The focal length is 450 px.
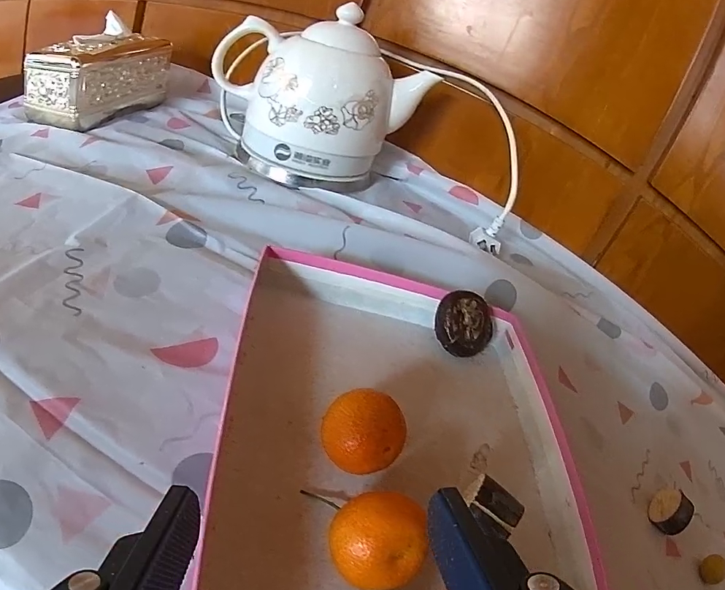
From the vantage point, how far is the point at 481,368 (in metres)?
0.304

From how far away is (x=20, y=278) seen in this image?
8.91 inches

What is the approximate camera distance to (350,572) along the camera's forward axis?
0.468 ft

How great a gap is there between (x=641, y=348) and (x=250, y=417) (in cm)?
40.7

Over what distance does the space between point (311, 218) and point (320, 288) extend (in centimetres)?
8.9

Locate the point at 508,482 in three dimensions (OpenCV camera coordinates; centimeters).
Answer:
(8.7, 10.4, 23.3)

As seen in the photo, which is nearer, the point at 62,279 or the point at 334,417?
the point at 334,417

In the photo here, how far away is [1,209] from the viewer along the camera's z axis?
0.902 ft

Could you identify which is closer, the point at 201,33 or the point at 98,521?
the point at 98,521

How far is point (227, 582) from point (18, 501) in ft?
0.314

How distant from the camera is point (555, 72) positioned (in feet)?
1.470

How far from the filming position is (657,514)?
0.259 metres

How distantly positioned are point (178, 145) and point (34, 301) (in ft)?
0.923

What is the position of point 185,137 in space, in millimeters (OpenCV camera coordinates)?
(-192, -184, 458)

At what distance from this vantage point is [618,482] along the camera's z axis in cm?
27.9

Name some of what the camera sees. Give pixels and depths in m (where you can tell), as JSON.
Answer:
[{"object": "silver tissue box", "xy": [97, 81], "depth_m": 0.413}, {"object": "white electric kettle", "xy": [316, 114], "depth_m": 0.403}, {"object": "pink-rimmed tray", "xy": [250, 333]}]

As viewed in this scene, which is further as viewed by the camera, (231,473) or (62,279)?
(62,279)

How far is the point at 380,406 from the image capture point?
0.632 ft
